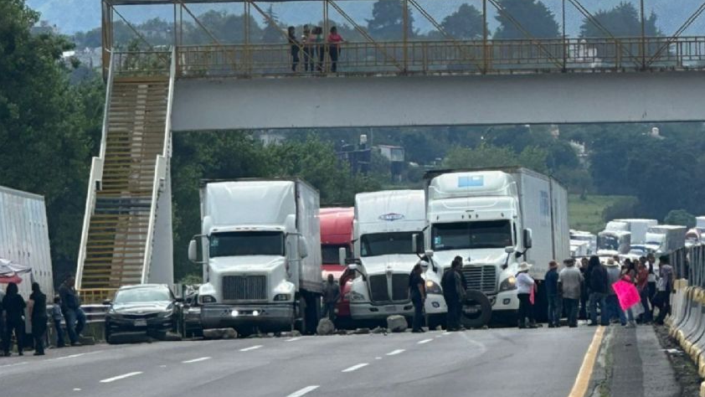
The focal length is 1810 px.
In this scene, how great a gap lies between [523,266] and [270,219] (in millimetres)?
6224

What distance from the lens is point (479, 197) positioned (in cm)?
4341

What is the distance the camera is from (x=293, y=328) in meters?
45.0

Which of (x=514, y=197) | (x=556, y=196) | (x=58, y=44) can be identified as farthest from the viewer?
(x=58, y=44)

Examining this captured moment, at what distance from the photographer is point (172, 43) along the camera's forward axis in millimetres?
61102

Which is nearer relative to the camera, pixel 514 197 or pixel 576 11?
pixel 514 197

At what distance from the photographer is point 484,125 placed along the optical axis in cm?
5657

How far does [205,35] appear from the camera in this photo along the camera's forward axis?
5958 centimetres

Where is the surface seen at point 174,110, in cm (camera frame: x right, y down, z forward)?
(-554, -273, 5628)

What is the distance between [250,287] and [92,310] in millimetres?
6317

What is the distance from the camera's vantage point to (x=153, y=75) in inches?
2269

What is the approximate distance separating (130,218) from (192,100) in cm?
415

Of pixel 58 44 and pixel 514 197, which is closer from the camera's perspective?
pixel 514 197

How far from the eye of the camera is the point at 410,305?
151ft

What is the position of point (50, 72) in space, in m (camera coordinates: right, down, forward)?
(-10.92, -4.56, 65.30)

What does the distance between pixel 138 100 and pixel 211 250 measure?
15.8 metres

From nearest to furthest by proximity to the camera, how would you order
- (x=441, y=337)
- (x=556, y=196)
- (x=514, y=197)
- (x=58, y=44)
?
1. (x=441, y=337)
2. (x=514, y=197)
3. (x=556, y=196)
4. (x=58, y=44)

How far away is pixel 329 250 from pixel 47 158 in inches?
653

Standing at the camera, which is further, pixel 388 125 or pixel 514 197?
pixel 388 125

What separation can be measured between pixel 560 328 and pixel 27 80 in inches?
1155

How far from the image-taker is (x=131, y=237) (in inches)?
2133

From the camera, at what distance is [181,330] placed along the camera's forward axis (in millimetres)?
45441

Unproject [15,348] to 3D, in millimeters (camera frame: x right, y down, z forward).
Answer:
(-7697, 3414, 41249)
